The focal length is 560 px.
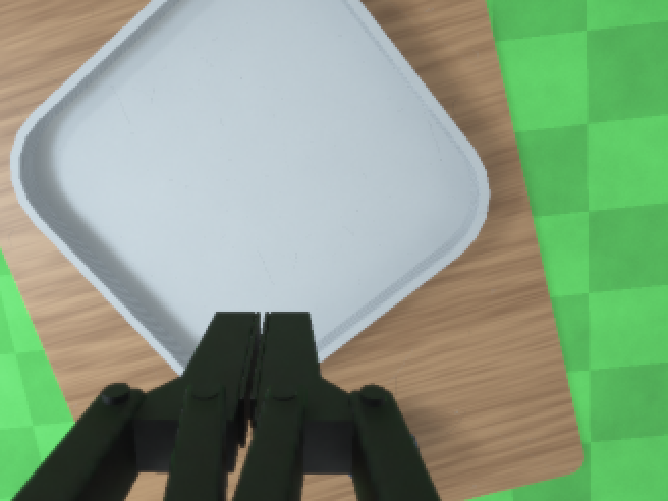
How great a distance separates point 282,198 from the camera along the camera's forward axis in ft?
1.101

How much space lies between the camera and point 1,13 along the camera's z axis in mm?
303

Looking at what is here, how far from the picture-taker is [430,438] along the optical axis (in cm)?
38.6

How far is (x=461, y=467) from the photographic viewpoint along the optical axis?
39.3 centimetres

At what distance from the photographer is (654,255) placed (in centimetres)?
36.2

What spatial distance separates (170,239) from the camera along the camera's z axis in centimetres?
33.9
